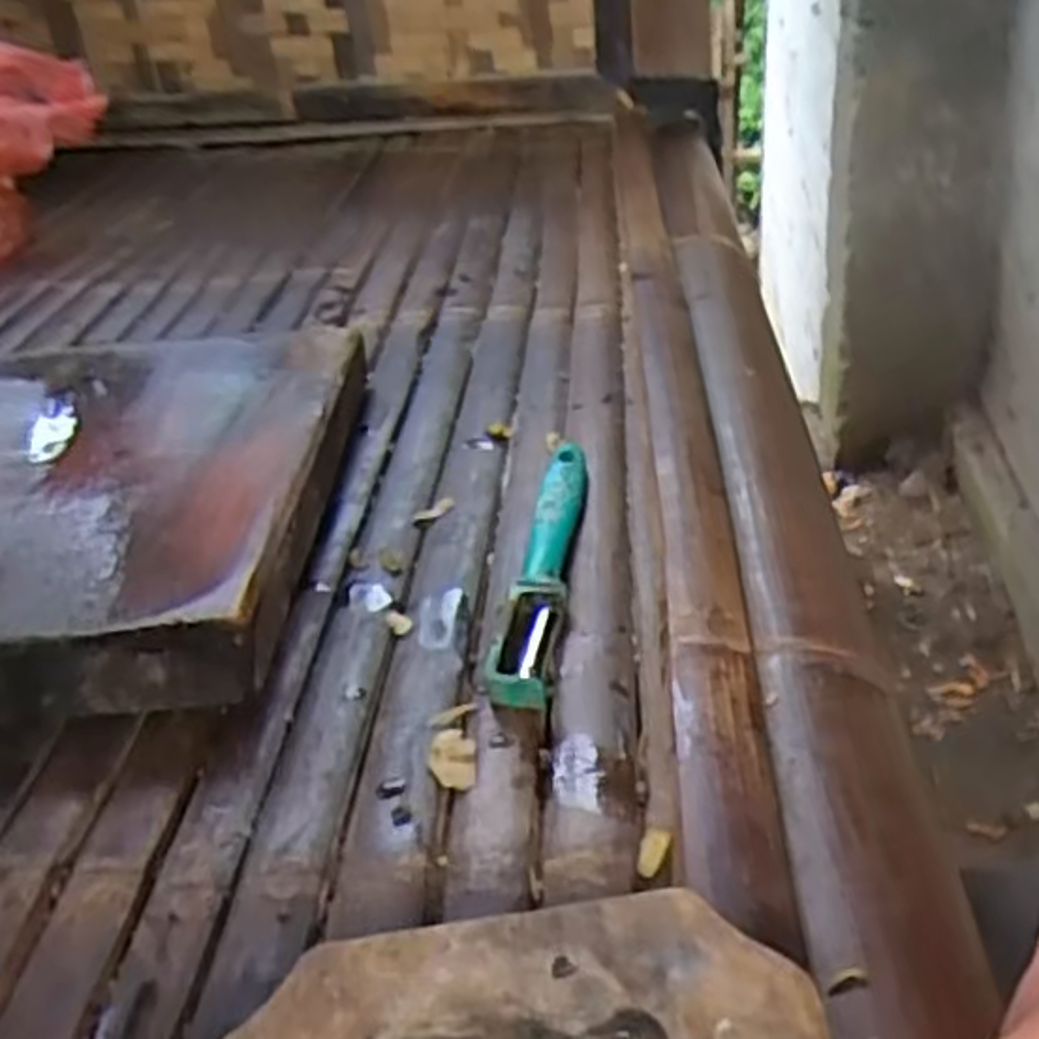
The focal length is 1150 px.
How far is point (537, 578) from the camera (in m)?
0.47
